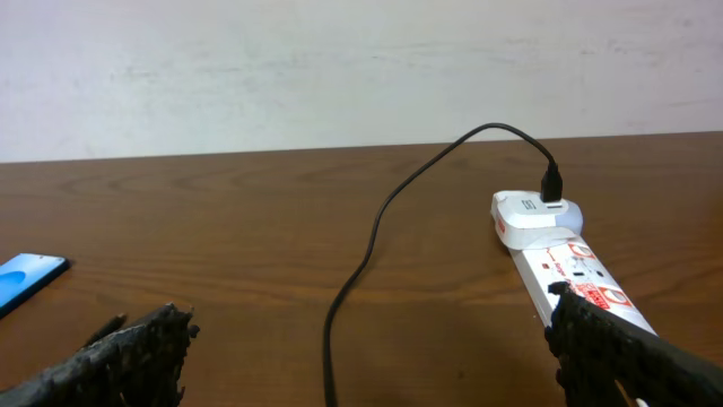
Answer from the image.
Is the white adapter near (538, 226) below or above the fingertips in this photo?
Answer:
above
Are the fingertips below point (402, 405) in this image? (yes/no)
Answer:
no
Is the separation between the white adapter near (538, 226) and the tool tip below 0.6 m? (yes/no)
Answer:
yes
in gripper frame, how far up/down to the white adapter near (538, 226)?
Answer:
down: 0.082 m
